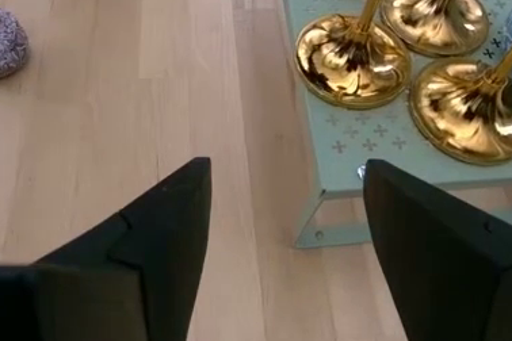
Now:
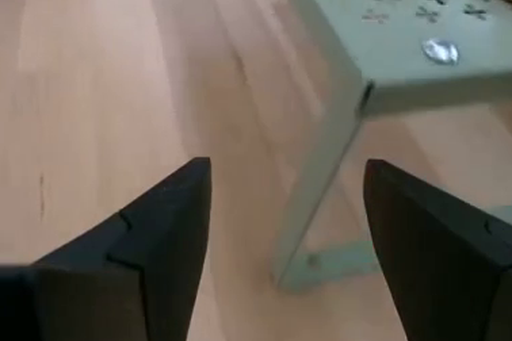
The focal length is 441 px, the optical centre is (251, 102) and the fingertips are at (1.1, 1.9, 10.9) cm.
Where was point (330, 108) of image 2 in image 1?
[309, 189]
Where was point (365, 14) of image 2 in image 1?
[334, 144]
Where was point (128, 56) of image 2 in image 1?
[213, 69]
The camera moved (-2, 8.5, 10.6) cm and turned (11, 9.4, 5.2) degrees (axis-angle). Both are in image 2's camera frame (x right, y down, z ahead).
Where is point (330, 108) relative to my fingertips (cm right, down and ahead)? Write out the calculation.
In image 1: (309, 189)
Lens distortion: small
With the camera's turn undone = (309, 189) rotated by (-11, -9.4, -5.2) degrees = (249, 278)
Shift in y = 278 − 108 = 170 px
Pixels from centre = 278 − 102 = 176 px
Depth = (focal length × move down − pixels from centre × move ahead) ÷ shift = (441 × 8.5 − 176 × 10.6) ÷ 170 = (3748.5 − 1865.6) ÷ 170 = 1882.9 ÷ 170 = 11.1 cm
Right of the camera = (x − centre x) × depth ÷ focal length = (330 − 251) × 11.1 ÷ 441 = 2.0 cm
Down from the camera = (y − centre y) × depth ÷ focal length = (108 − 102) × 11.1 ÷ 441 = 0.2 cm
Offset = (right, down, depth) − fingertips = (2.0, 0.2, 11.1) − (1.1, 1.9, 10.9) = (0.9, -1.7, 0.2) cm
Between the fingers? maybe
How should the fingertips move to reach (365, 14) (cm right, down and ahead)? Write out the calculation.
In image 1: (334, 144)
Lens distortion: small
With the camera's turn undone = (334, 144) rotated by (-11, -9.4, -5.2) degrees = (270, 226)
Shift in y = 226 − 14 = 212 px
Pixels from centre = 226 − 102 = 124 px
Depth = (focal length × move down − pixels from centre × move ahead) ÷ shift = (441 × 8.5 − 124 × 10.6) ÷ 212 = (3748.5 − 1314.4) ÷ 212 = 2434.1 ÷ 212 = 11.5 cm
Right of the camera = (x − centre x) × depth ÷ focal length = (365 − 251) × 11.5 ÷ 441 = 3.0 cm
Down from the camera = (y − centre y) × depth ÷ focal length = (14 − 102) × 11.5 ÷ 441 = -2.3 cm
Offset = (right, down, depth) − fingertips = (3.0, -2.3, 11.5) − (1.1, 1.9, 10.9) = (1.9, -4.2, 0.6) cm
Between the fingers? no
